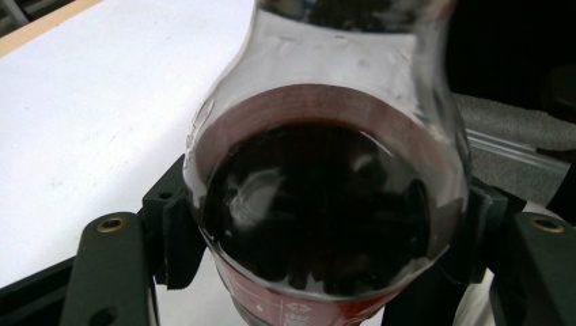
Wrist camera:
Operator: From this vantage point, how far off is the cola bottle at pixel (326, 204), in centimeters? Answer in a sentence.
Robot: The camera sees the cola bottle at pixel (326, 204) at a depth of 6.4 cm.
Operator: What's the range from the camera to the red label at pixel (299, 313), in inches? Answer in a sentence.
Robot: Looking through the camera, the red label at pixel (299, 313) is about 2.9 in away.
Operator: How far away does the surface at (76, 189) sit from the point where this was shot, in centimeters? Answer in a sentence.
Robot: Along the camera's viewing axis, the surface at (76, 189) is 24.4 cm out.
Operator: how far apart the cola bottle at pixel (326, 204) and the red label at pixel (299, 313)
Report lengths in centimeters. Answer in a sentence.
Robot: The Euclidean distance from the cola bottle at pixel (326, 204) to the red label at pixel (299, 313) measures 3.0 cm.
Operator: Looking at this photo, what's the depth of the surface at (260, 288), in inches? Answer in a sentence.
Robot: In camera coordinates, the surface at (260, 288) has a depth of 2.7 in.
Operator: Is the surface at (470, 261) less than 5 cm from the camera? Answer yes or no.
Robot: no
